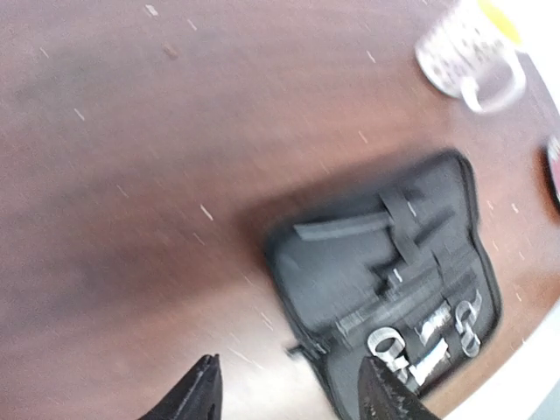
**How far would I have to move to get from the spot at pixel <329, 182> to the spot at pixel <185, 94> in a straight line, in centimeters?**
15.1 cm.

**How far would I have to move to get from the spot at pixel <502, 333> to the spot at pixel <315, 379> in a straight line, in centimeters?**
25.0 cm.

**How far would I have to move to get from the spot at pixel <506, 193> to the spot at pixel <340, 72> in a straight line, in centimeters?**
26.6 cm.

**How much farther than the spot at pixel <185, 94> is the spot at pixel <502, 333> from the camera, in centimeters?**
4.2 cm.

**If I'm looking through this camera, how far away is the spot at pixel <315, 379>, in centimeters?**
21.9 cm.

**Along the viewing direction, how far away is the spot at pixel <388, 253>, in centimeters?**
23.0 cm.

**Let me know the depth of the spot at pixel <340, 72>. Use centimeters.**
28.0 cm.

